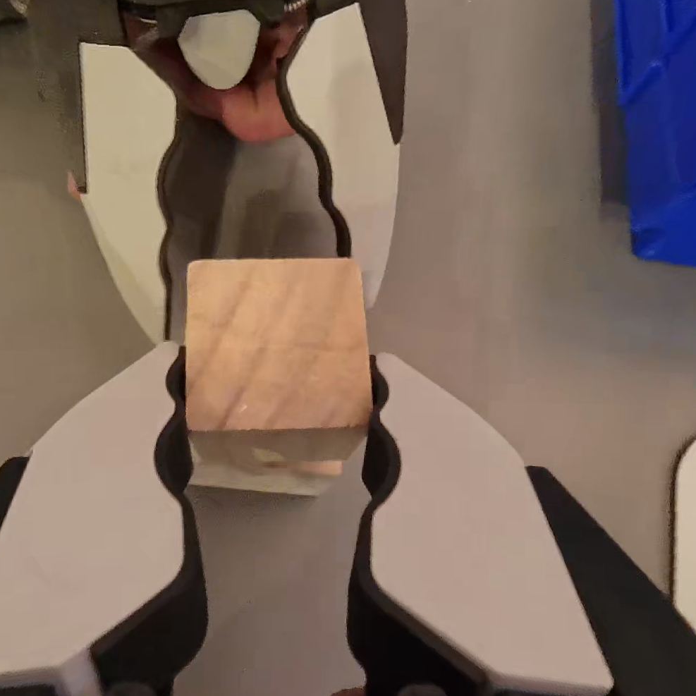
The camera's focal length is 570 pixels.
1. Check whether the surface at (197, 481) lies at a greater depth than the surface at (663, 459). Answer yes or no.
No
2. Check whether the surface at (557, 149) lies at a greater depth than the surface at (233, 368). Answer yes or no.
Yes
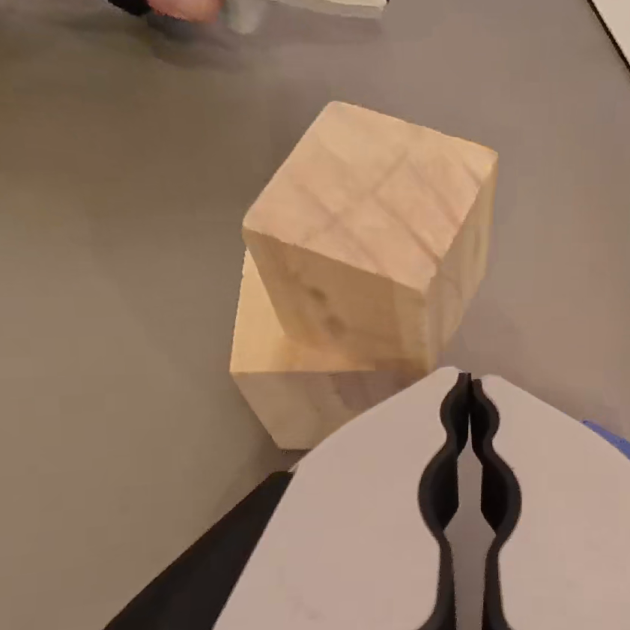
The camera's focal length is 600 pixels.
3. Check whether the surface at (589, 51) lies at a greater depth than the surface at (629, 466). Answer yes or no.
Yes
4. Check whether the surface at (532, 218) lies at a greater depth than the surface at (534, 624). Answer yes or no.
Yes
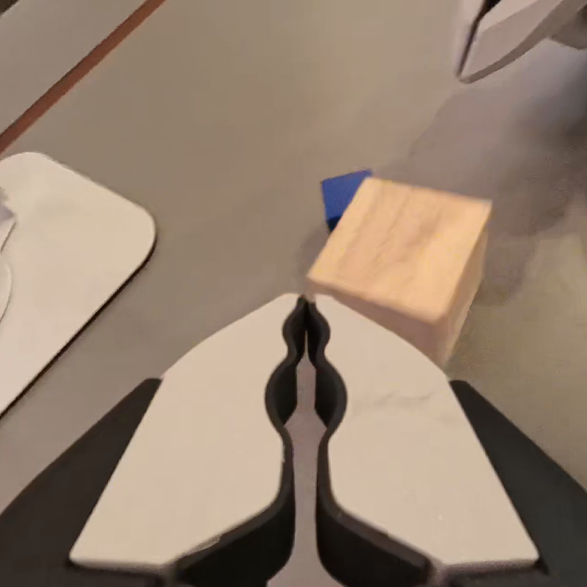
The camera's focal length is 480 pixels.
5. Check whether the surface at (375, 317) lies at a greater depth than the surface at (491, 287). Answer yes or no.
No
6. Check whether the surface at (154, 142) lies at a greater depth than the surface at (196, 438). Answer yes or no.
Yes
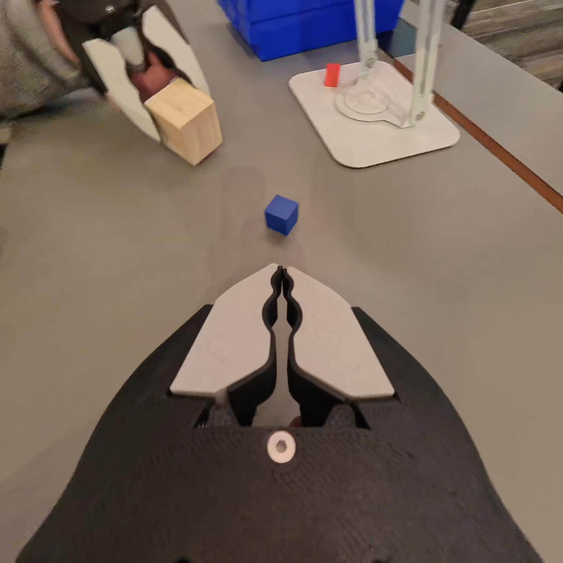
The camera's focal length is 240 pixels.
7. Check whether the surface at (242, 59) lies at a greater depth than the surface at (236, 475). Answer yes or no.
Yes
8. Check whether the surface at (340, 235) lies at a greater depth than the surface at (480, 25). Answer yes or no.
No
